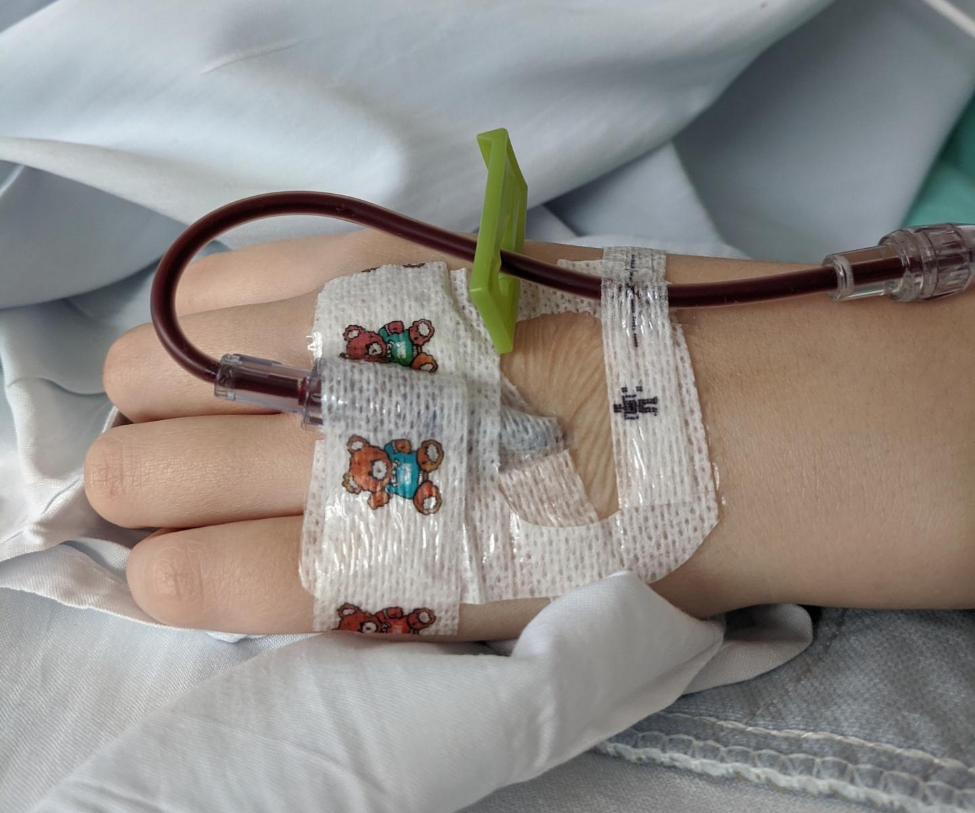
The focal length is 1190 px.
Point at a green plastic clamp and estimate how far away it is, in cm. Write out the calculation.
Pixel: (498, 239)
Edge pixels: (496, 349), (502, 128)
Span in the image = √((502 − 496)² + (349 − 128)²) = 221 px
Physical span ≈ 3.3 cm
Depth = focal length × physical span / span in the image = 1190 × 3.3 / 221 = 17.8 cm
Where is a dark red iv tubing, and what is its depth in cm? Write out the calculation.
Pixel: (438, 245)
Edge pixels: (163, 257), (894, 274)
Span in the image = √((894 − 163)² + (274 − 257)²) = 731 px
Physical span ≈ 10.7 cm
Depth = focal length × physical span / span in the image = 1190 × 10.7 / 731 = 17.4 cm
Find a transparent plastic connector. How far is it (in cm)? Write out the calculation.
Pixel: (271, 385)
Edge pixels: (217, 371), (321, 400)
Span in the image = √((321 − 217)² + (400 − 371)²) = 108 px
Physical span ≈ 1.5 cm
Depth = focal length × physical span / span in the image = 1190 × 1.5 / 108 = 16.5 cm
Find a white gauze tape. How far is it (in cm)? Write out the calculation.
Pixel: (485, 454)
Edge pixels: (310, 492), (696, 404)
Span in the image = √((696 − 310)² + (492 − 404)²) = 396 px
Physical span ≈ 6.0 cm
Depth = focal length × physical span / span in the image = 1190 × 6.0 / 396 = 18.0 cm
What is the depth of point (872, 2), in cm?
24.4
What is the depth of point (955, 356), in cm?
19.1
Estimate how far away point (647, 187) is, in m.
0.242
